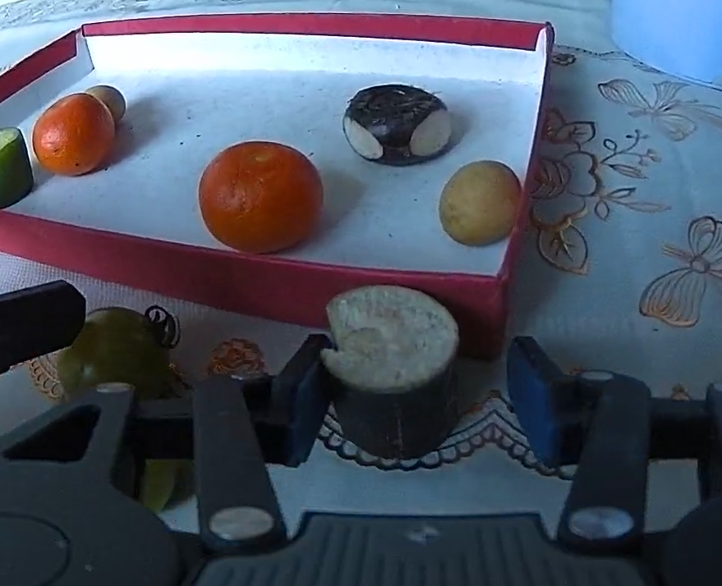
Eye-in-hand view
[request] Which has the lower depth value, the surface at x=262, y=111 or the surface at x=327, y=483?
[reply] the surface at x=327, y=483
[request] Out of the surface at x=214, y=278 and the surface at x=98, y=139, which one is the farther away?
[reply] the surface at x=98, y=139
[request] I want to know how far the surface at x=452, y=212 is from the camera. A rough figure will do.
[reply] 20 centimeters
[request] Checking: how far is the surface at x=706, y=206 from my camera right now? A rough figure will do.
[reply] 21 centimeters
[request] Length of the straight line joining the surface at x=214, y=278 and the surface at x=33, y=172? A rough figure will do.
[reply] 17 centimeters
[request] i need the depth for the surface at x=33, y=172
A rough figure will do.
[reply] 29 centimeters
